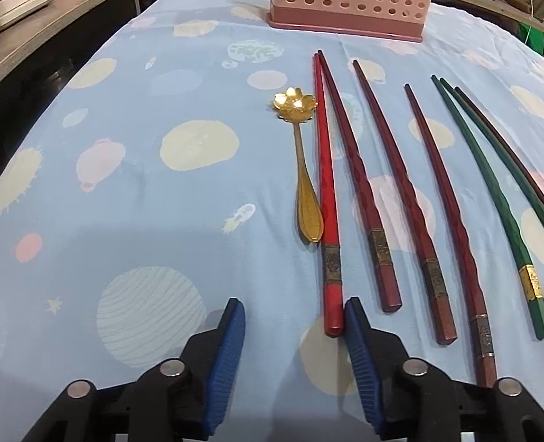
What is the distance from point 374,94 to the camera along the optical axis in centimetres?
22.2

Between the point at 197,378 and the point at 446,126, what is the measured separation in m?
0.22

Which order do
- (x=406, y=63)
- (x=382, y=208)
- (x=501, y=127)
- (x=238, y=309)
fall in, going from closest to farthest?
(x=238, y=309), (x=382, y=208), (x=501, y=127), (x=406, y=63)

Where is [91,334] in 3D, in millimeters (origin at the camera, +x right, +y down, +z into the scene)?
(-78, 48, 117)

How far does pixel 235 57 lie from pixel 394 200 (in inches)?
7.35

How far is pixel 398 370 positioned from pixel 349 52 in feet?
0.92

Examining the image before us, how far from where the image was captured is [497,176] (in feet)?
0.58

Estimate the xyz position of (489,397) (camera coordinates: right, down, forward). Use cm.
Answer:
(5.6, 4.6, 6.1)

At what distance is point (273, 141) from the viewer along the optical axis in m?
0.19

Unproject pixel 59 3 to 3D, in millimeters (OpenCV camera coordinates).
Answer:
(-379, -376, 380)

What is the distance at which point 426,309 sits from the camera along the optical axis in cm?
12.5

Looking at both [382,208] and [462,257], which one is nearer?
[462,257]

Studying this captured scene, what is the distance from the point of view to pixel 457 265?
13.7 cm

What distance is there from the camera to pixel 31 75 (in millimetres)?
429

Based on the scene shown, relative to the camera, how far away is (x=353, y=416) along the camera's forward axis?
10.0 centimetres

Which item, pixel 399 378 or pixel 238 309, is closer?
pixel 399 378

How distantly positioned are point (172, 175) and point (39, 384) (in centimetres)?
12.7

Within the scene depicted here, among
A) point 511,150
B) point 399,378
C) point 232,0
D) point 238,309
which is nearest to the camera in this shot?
point 399,378

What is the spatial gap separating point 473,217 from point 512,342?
7.3cm

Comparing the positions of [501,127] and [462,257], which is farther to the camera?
[501,127]

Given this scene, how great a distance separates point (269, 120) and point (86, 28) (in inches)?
22.11

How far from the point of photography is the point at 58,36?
0.43m

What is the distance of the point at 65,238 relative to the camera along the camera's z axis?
0.14m
